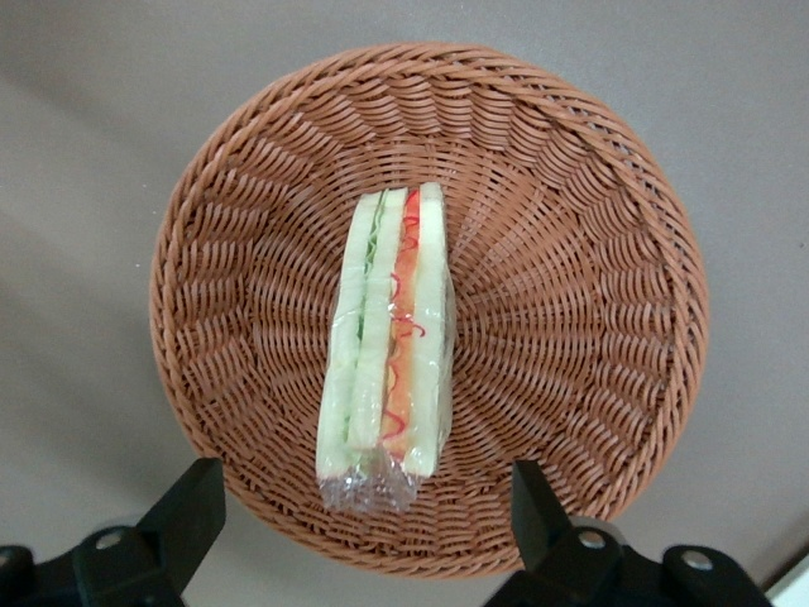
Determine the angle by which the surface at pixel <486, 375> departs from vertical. 87 degrees
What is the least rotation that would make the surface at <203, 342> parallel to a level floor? 60 degrees
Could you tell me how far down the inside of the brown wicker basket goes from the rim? 46mm
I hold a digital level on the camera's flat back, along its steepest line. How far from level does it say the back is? 16 degrees
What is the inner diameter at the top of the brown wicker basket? 273mm
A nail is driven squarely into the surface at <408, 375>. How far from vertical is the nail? 41 degrees
